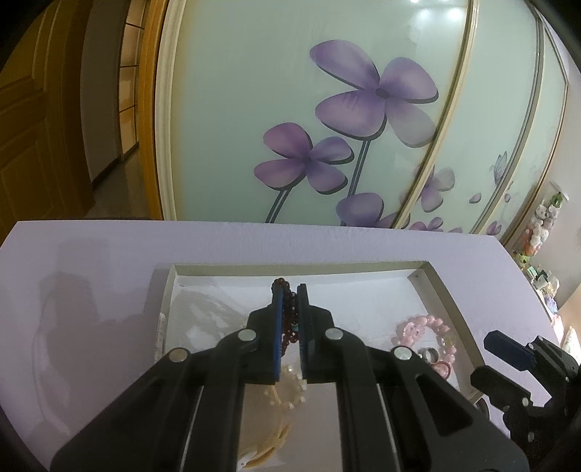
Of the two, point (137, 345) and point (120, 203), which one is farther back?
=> Point (120, 203).
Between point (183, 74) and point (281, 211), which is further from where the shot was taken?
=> Point (281, 211).
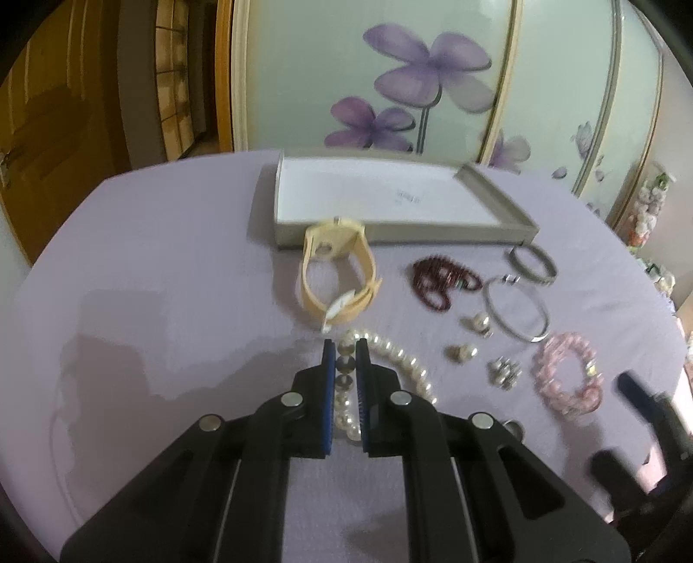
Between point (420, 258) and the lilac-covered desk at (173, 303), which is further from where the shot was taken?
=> Point (420, 258).
